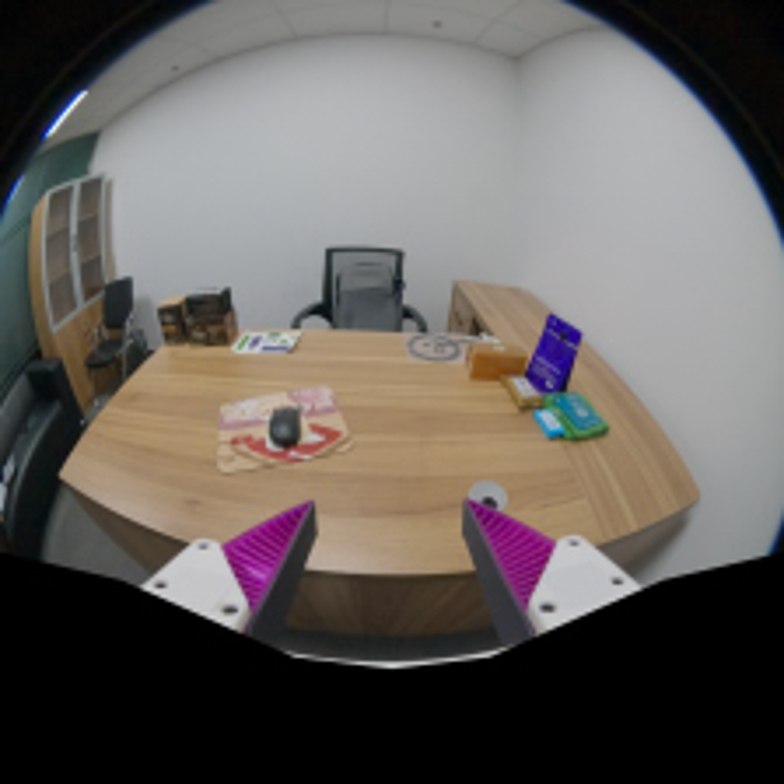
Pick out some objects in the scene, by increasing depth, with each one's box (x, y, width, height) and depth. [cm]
black computer mouse: [270, 406, 31, 42], 53.0 cm
green packet: [542, 392, 67, 49], 61.0 cm
cardboard box: [466, 343, 62, 39], 74.8 cm
cardboard box: [158, 298, 31, 45], 76.0 cm
cardboard box: [186, 308, 52, 38], 80.0 cm
white paper booklet: [231, 332, 70, 22], 87.1 cm
black chair: [290, 248, 137, 84], 144.9 cm

